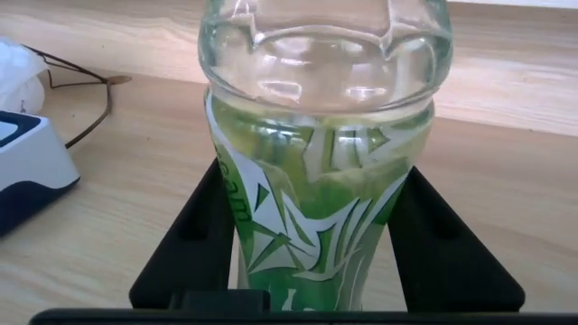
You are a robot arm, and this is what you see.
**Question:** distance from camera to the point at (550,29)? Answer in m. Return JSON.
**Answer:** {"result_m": 0.338}

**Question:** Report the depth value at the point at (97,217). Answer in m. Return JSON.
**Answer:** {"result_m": 0.261}

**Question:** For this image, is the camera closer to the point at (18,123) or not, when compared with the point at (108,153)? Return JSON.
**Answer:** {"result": true}

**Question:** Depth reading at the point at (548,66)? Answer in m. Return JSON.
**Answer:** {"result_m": 0.359}

